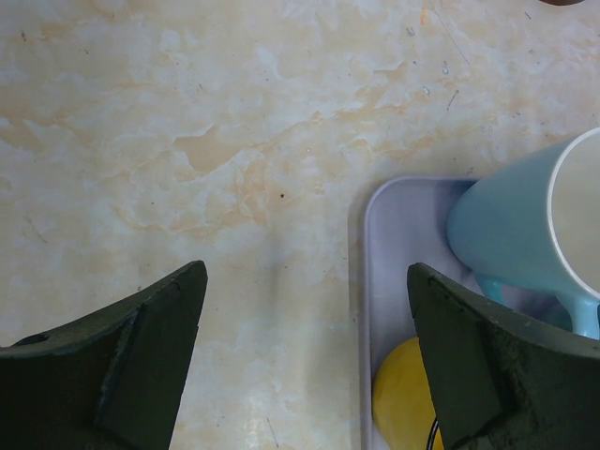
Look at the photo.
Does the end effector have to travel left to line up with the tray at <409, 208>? Nope.
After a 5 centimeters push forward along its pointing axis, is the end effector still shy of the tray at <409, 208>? Yep.
